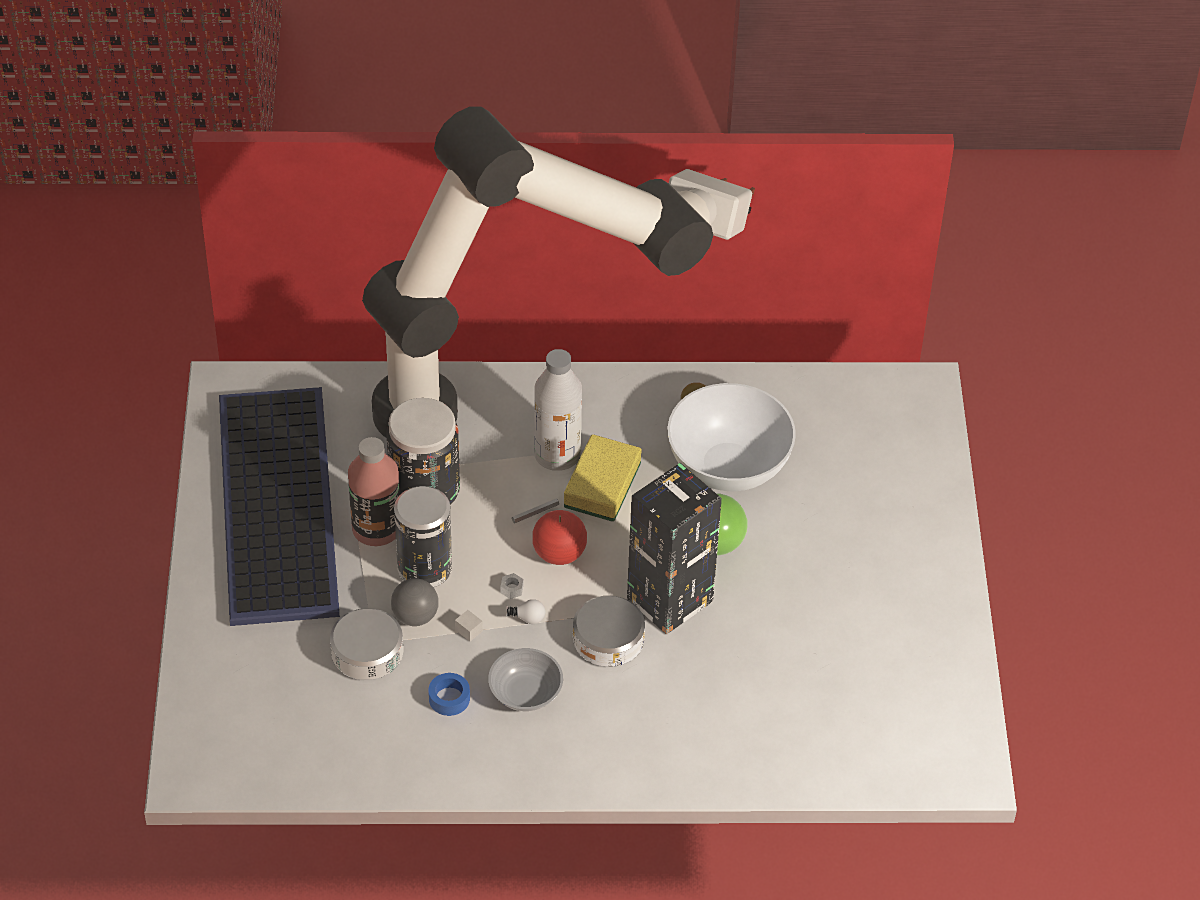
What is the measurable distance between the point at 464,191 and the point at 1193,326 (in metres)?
1.879

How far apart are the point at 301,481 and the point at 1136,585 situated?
1.539m

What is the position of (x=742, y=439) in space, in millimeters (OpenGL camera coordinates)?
(179, 13, -3561)

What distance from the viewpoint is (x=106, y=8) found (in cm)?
464.3

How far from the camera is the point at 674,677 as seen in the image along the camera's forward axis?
3330mm

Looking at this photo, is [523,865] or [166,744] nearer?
[166,744]

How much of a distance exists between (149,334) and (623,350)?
3.377 ft

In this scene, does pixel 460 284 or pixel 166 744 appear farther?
pixel 460 284

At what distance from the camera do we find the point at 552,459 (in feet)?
11.523

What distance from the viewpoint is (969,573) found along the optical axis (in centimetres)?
343.8

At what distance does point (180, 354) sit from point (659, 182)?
147.6 cm

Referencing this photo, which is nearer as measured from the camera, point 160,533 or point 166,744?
point 166,744

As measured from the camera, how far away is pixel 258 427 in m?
3.547

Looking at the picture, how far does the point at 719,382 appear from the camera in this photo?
3630 millimetres

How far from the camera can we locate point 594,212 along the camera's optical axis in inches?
132.85

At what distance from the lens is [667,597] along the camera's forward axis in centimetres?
331.4

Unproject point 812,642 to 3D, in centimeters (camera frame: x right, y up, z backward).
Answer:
(25.3, -22.9, -336.7)

